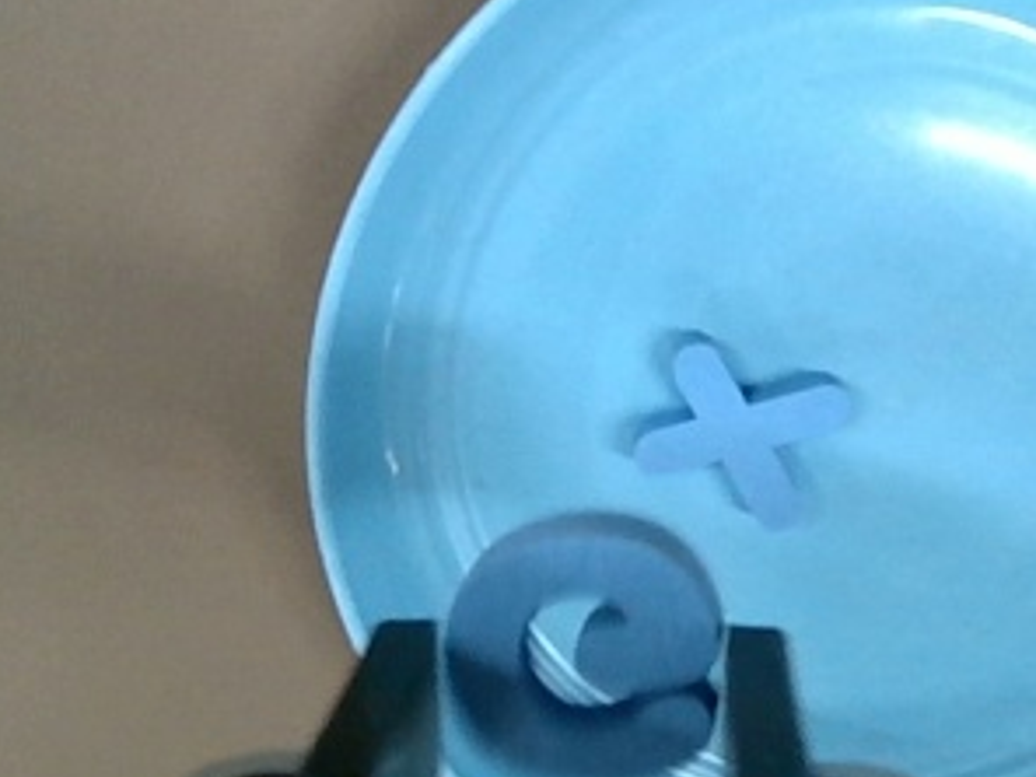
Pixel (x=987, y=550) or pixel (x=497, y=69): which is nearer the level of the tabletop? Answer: Pixel (x=987, y=550)
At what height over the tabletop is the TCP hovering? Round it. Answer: 8 cm
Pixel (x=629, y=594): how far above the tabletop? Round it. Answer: 9 cm
